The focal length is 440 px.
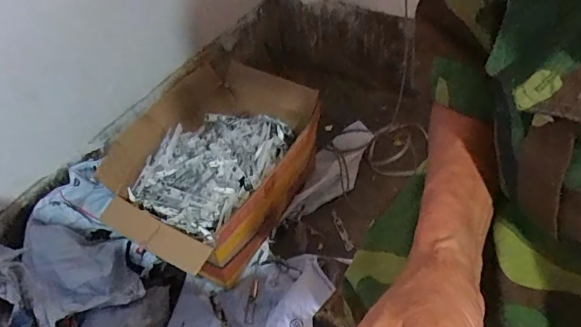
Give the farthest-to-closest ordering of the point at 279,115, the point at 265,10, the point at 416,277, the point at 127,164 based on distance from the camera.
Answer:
the point at 265,10 > the point at 279,115 > the point at 127,164 > the point at 416,277

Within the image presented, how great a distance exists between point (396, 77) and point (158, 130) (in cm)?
77.5

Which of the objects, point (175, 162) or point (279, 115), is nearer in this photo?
point (175, 162)

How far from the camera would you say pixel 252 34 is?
1.266m

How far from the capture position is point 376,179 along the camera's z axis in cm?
119.8

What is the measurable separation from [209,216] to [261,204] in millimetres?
117

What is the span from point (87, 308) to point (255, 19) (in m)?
0.878

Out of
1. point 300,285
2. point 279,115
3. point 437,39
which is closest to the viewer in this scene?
point 437,39

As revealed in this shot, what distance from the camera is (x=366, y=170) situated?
1.193 meters

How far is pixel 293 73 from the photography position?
1.371 m

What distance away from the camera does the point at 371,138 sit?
1.180m

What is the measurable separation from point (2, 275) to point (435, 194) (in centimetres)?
80.8

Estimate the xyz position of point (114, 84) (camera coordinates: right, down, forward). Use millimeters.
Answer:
(-499, -224, 1232)

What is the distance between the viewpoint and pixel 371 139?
1.183 m

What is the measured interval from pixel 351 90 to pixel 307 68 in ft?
0.624

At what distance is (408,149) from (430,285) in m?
0.954

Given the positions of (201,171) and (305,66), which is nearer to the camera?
(201,171)

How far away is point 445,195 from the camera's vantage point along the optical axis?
299 mm

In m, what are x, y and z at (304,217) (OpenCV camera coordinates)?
(0.037, 0.142, 1.143)

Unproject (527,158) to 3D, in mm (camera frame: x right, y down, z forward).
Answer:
(141, -3, 259)

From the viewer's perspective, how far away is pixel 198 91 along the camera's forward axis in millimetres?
1159

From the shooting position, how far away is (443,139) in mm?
347

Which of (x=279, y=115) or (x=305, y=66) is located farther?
(x=305, y=66)
